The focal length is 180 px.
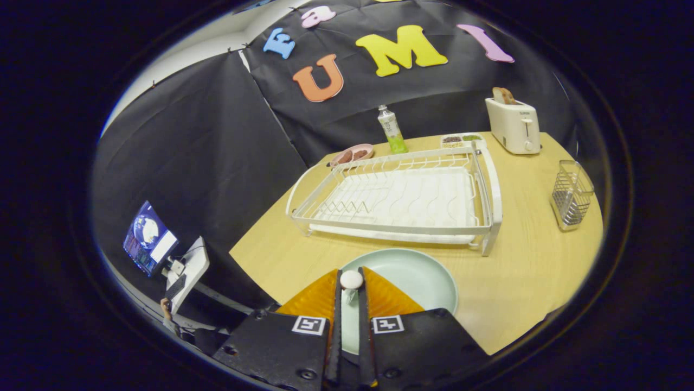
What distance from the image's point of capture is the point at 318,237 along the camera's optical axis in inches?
15.23

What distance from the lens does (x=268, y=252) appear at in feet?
1.307

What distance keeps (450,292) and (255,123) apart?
116.8 cm

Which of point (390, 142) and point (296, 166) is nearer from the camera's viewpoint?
point (390, 142)

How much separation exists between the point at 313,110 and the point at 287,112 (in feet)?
0.664

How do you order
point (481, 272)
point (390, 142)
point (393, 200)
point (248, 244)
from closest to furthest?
point (481, 272) < point (393, 200) < point (248, 244) < point (390, 142)

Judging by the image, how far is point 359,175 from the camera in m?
0.560

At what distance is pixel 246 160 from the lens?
841 mm

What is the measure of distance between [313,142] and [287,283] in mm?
975

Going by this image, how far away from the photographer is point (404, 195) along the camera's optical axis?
1.299 feet

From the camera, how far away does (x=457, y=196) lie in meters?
0.321

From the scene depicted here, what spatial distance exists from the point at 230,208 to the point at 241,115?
62.3 cm

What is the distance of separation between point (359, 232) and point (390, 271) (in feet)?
0.366

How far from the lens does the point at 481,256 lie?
0.641 ft

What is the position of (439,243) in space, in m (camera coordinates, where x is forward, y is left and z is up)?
(0.252, -0.143, -0.082)

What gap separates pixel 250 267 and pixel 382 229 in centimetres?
36.3

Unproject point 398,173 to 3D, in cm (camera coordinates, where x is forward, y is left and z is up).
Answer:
(49.1, -13.3, 8.8)

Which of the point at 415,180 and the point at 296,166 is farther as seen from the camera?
the point at 296,166

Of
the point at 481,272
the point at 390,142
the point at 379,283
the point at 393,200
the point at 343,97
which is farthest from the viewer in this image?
the point at 343,97

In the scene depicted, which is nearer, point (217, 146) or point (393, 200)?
point (393, 200)

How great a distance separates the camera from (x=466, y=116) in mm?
556

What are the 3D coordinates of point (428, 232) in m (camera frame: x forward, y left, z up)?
(0.213, -0.101, -0.050)

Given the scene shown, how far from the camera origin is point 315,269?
0.997 feet
